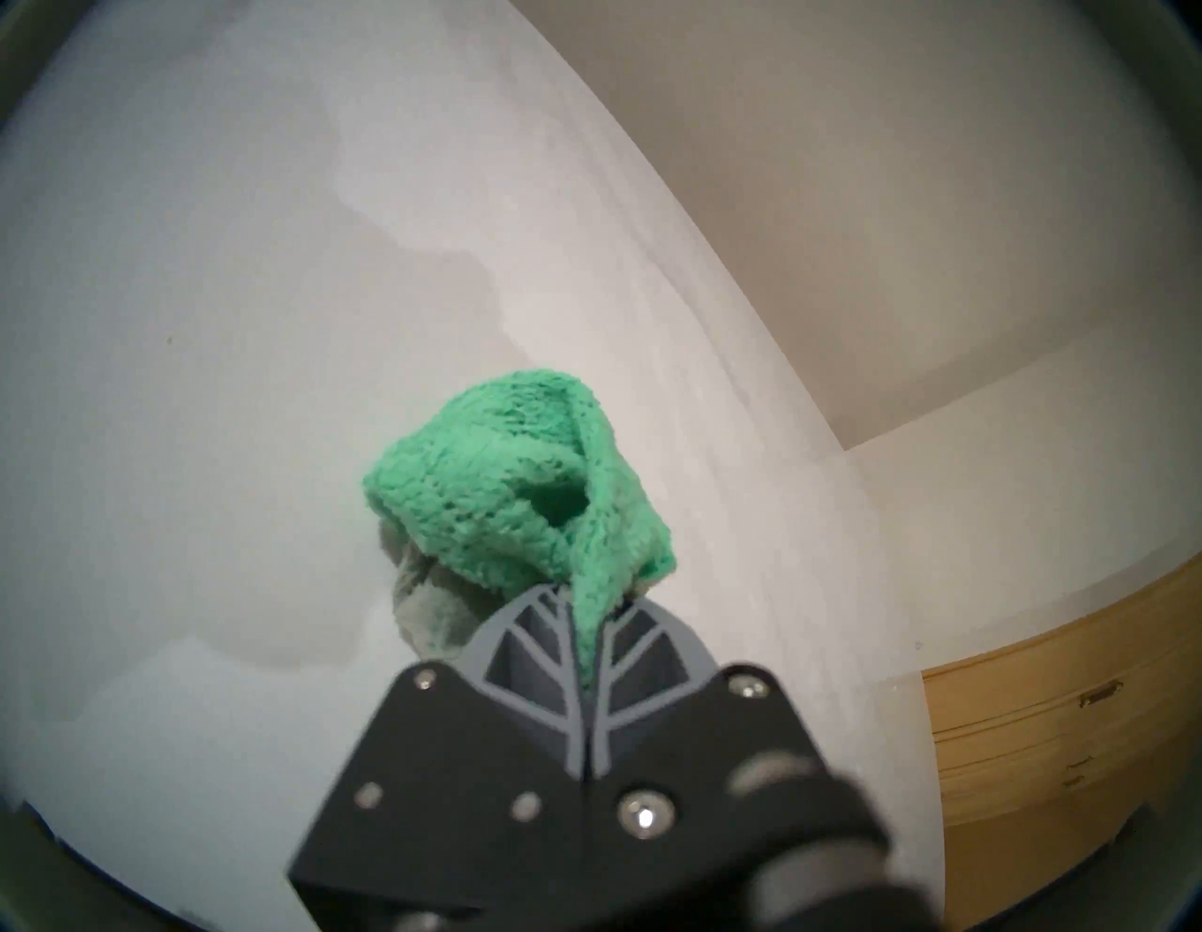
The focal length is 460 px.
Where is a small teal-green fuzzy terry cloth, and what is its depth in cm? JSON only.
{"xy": [514, 481], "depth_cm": 10.2}
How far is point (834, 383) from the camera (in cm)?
100.5
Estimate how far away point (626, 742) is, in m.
0.06
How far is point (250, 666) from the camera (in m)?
0.08
